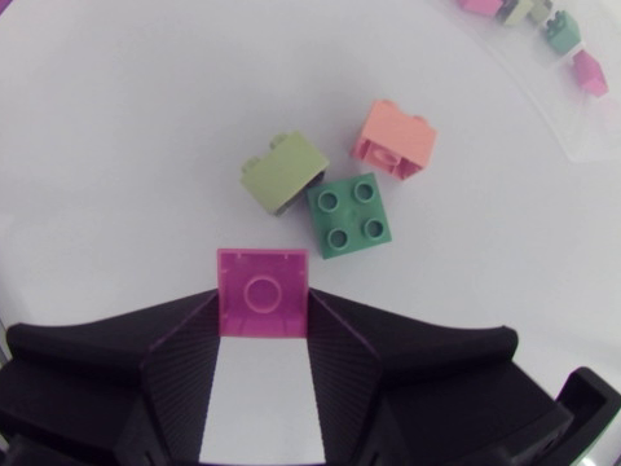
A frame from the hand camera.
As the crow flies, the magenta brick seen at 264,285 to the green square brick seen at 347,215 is 4.8 cm.
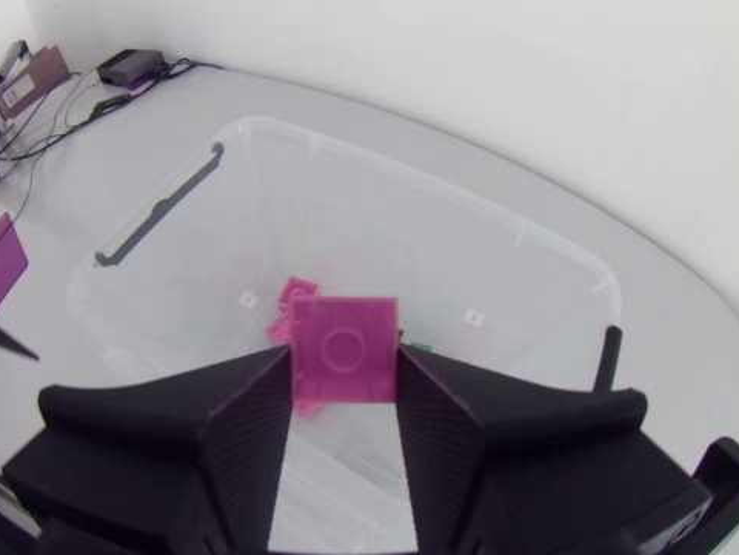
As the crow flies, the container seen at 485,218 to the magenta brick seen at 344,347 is 12.9 cm.
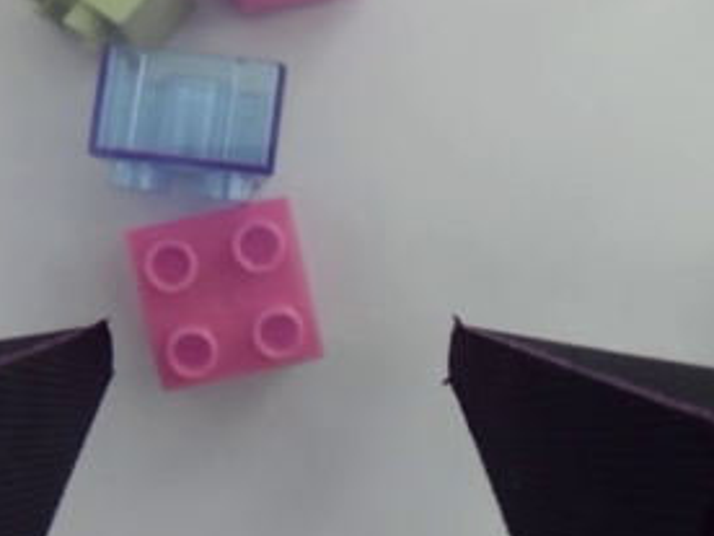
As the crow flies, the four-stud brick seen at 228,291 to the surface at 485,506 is 9.0 cm.
